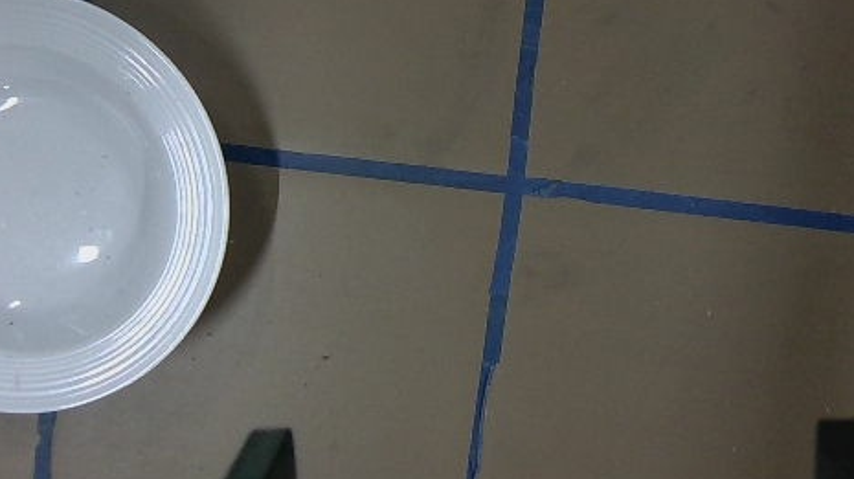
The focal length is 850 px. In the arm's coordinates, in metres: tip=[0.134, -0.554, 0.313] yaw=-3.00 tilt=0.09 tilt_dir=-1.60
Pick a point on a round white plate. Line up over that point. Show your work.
Round white plate: pixel (65, 200)
Where the gripper would land: (502, 227)
Gap right in the picture: about -0.238 m
Gap up in the picture: about 0.021 m
Picture right, in the arm's axes = (cos(yaw), sin(yaw)) = (cos(-3.00), sin(-3.00)) = (-0.990, -0.141)
Picture up, in the arm's axes = (-sin(yaw), cos(yaw)) = (0.141, -0.990)
Move = gap right * picture right + gap up * picture up = -0.238 * (-0.990, -0.141) + 0.021 * (0.141, -0.990) = (0.239, 0.013) m
Target = tip + move = (0.134, -0.554) + (0.239, 0.013) = (0.373, -0.541) m
Length of the move = sqrt(0.239^2 + 0.013^2) = 0.239 m
Lined up to begin with (within 0.02 m)? 0.239 >= 0.02, so no
